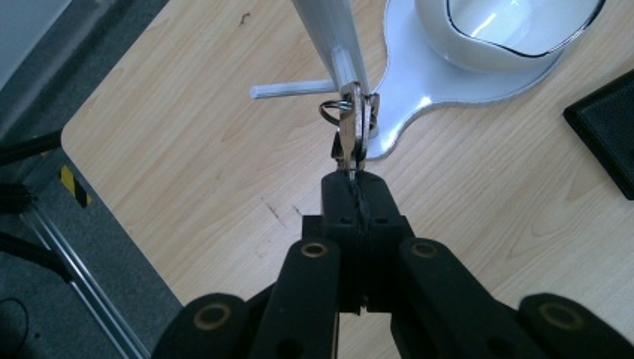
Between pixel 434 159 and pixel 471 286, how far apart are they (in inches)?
10.47

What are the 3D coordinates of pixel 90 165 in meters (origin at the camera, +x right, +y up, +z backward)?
(-0.281, 0.017, -0.401)

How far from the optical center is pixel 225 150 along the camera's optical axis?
1.181 feet

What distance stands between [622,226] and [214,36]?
1.450 ft

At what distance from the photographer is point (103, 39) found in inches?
46.49

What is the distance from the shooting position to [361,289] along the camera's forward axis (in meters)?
0.082

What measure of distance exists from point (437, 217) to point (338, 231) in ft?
0.825

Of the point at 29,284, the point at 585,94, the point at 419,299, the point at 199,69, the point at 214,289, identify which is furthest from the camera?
the point at 29,284

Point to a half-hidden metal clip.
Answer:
(352, 123)

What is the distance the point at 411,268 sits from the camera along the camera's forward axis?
0.217 ft

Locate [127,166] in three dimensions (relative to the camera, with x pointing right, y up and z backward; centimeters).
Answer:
(-22.6, 1.5, -38.7)

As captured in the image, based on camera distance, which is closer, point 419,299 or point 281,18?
point 419,299

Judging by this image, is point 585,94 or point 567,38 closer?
point 567,38

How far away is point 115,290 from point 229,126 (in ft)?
3.423

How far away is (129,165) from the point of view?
38.7 cm

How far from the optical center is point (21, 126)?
1.258m

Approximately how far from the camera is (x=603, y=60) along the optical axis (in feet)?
0.933

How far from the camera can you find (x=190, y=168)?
0.368 m
